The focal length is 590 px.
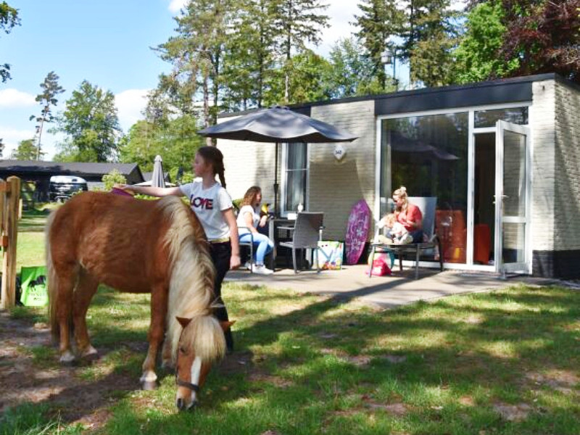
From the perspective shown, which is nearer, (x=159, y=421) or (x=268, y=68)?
(x=159, y=421)

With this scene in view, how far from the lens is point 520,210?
898 cm

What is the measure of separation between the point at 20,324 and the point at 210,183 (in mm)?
2374

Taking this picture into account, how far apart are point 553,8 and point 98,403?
18170 mm

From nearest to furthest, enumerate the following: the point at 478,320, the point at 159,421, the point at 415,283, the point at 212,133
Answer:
1. the point at 159,421
2. the point at 478,320
3. the point at 415,283
4. the point at 212,133

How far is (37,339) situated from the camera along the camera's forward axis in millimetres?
4668

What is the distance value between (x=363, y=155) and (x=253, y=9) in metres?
23.8

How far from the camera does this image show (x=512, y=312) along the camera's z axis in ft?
19.4

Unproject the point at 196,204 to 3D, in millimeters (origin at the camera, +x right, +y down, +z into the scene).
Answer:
(-659, -94, 4176)

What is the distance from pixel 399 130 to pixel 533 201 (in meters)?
2.66

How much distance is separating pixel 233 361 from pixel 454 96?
688 centimetres

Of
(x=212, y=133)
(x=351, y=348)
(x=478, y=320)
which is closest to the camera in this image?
(x=351, y=348)

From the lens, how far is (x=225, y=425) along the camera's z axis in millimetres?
2916

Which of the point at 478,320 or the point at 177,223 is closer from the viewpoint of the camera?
the point at 177,223

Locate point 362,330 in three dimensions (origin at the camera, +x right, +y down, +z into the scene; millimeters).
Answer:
(617, 971, 5090)

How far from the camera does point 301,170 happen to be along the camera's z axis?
464 inches

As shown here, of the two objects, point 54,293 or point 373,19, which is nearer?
point 54,293

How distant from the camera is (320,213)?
876cm

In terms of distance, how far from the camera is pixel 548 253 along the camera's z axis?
877 cm

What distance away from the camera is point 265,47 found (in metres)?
33.0

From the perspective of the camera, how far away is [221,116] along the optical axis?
13328 mm

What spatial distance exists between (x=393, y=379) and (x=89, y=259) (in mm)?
2120

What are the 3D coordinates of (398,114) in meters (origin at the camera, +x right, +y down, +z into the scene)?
(1.89, -1.81, 10.39)
